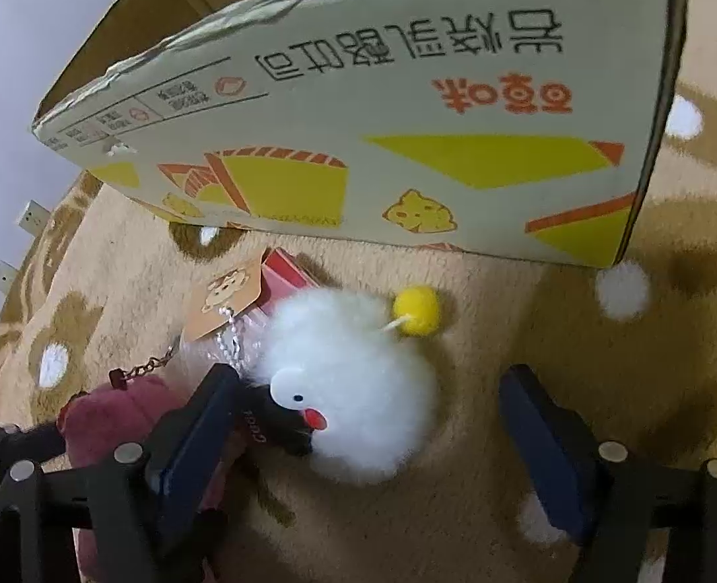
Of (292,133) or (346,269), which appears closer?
(292,133)

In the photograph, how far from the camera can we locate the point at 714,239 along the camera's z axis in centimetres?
10.1

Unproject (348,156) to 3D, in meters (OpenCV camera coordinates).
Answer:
(-0.003, -0.034, 0.100)

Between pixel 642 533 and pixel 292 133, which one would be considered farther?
pixel 292 133

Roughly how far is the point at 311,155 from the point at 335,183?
16 mm

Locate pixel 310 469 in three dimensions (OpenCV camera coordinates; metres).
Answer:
(-0.018, 0.066, 0.140)

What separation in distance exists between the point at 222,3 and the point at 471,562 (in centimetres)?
31.9

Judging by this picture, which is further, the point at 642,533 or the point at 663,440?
the point at 663,440

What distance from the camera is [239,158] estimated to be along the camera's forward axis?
0.118m

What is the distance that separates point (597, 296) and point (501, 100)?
0.274 ft

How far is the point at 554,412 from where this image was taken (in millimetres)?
86

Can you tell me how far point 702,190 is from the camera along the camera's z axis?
0.352 ft

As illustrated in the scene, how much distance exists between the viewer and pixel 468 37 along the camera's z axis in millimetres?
52

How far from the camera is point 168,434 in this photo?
0.083m

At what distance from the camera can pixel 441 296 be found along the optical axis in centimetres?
14.3

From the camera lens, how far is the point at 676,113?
0.120 metres

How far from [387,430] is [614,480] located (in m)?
0.060

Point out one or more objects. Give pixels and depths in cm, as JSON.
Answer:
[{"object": "fluffy white duck plush", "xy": [352, 385], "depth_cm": 10.5}, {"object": "yellow pompom", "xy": [416, 311], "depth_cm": 13.2}, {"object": "bear", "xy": [107, 418], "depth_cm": 11.8}]
